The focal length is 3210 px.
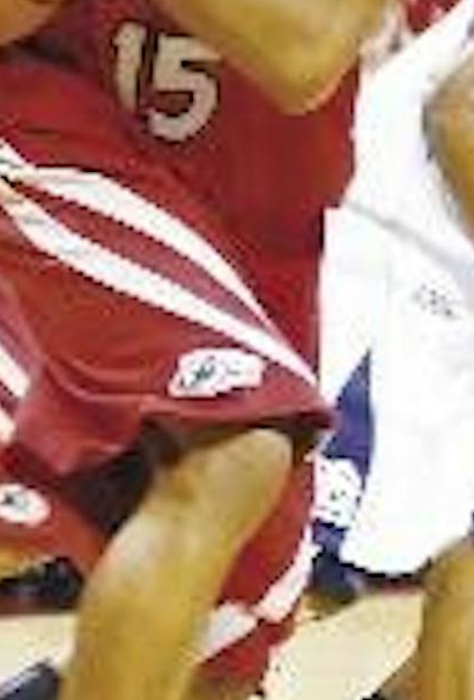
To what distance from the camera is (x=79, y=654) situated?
328 centimetres

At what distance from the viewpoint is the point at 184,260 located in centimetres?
344

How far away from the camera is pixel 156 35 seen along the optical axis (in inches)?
136

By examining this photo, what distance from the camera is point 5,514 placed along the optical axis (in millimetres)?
4798

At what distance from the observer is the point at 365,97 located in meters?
6.31

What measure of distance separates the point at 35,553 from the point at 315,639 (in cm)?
259

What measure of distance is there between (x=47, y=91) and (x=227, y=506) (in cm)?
56

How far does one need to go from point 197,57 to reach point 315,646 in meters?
3.87

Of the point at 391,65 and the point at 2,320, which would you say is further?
the point at 391,65

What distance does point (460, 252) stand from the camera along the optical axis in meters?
5.12

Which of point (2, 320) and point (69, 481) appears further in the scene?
point (2, 320)

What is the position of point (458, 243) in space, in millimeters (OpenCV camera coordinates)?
(356, -172, 5158)

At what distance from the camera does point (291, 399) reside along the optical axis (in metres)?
3.36

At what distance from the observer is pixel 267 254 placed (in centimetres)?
359

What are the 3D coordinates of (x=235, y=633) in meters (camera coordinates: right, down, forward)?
(0.00, 0.32, 3.63)

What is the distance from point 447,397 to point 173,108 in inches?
62.7

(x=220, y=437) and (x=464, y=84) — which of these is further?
(x=464, y=84)

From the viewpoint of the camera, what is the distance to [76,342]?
3466mm

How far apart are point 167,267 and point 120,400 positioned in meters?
0.16

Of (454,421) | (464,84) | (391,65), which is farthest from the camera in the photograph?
(391,65)

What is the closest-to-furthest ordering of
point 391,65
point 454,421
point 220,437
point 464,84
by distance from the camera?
point 220,437, point 464,84, point 454,421, point 391,65

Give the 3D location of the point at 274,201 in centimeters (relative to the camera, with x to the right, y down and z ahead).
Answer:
(4, -16, 355)

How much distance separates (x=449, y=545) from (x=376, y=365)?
2256mm
